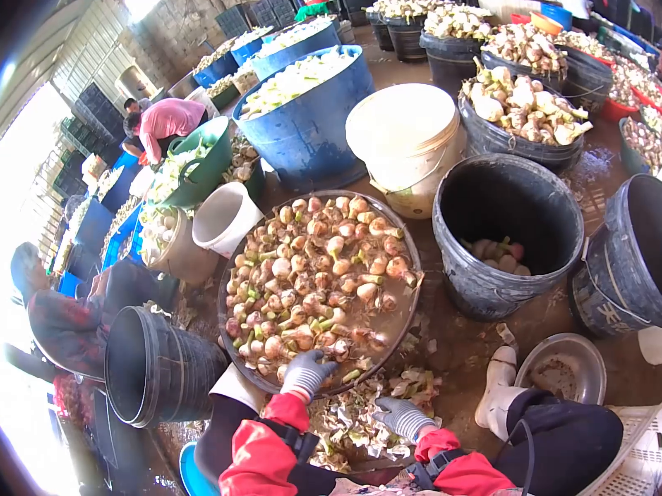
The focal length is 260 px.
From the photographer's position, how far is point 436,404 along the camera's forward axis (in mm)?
575

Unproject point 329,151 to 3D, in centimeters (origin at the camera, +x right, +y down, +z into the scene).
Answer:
(-1.2, -33.7, 85.5)

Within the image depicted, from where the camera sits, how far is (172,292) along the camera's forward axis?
114.5 cm

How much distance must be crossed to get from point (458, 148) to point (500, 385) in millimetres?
655

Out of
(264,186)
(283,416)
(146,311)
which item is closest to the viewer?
(283,416)

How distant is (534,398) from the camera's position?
29.2 centimetres

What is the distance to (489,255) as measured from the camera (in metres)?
0.635

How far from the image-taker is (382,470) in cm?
40.1

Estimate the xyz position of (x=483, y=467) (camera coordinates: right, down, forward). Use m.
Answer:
(0.219, 0.336, 0.226)

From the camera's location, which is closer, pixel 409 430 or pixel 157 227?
pixel 409 430

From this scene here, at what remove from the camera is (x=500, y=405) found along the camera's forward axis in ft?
1.206

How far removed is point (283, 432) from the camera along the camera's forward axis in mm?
333

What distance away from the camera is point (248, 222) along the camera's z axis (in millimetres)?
859

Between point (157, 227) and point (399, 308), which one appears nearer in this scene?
point (399, 308)

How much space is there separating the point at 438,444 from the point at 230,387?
0.535 meters

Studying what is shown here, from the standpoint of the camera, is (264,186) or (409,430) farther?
(264,186)

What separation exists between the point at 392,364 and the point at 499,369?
30.6 cm

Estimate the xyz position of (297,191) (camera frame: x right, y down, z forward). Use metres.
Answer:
(-0.151, -0.251, 1.111)

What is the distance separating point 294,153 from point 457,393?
0.927 m

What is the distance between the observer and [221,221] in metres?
0.841

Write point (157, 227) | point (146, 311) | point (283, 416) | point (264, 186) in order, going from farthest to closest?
point (264, 186), point (157, 227), point (146, 311), point (283, 416)

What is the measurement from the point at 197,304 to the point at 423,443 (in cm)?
109.0

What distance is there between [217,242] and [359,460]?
32.31 inches
